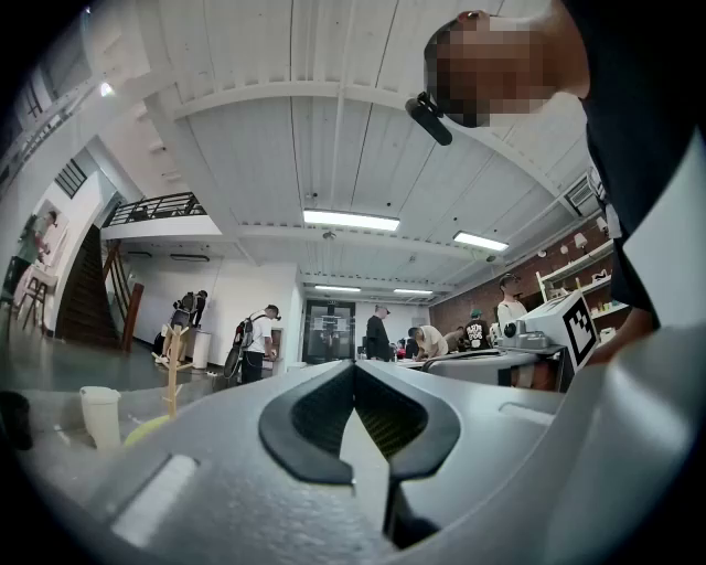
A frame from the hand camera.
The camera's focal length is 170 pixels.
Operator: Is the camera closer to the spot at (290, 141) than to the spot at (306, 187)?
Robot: Yes
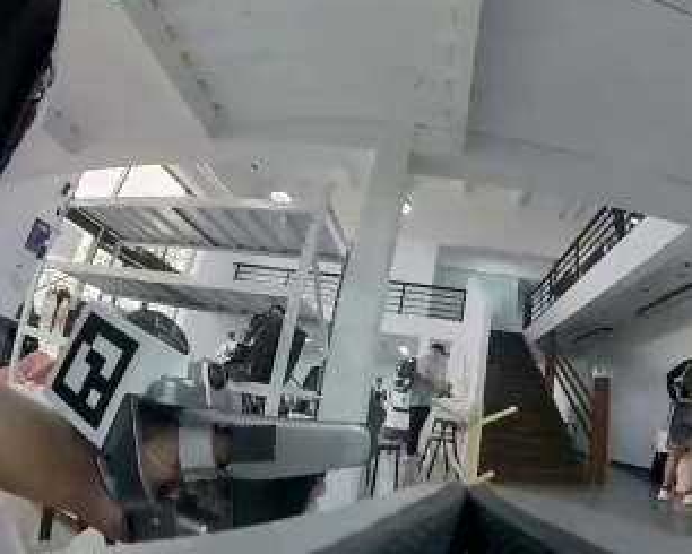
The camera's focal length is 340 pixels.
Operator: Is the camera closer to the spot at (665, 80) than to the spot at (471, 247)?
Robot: Yes
